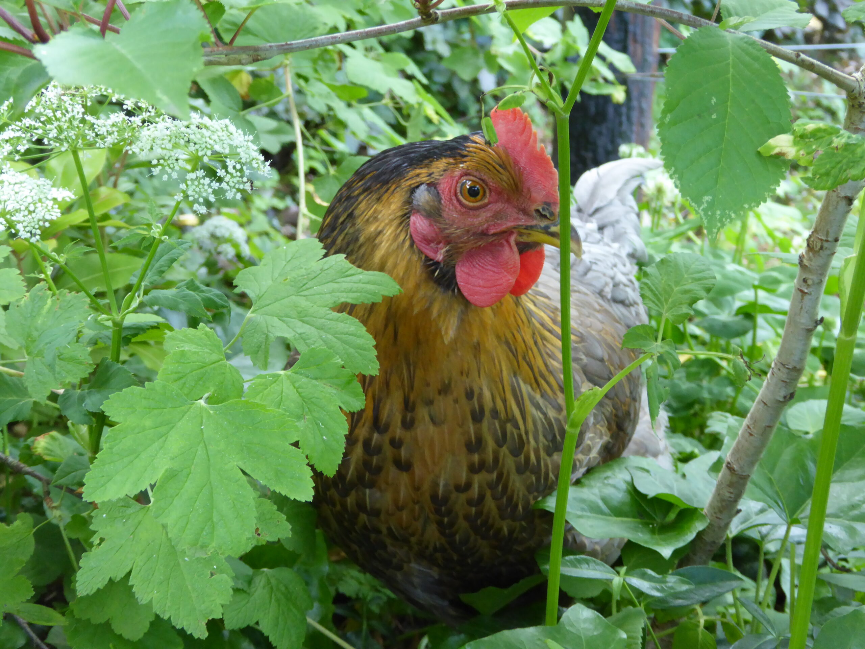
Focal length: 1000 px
lens-to-broad green leaf @ [196, 462] distance	14.6 inches.
the broad green leaf @ [196, 462] width (real)	3.1 inches.
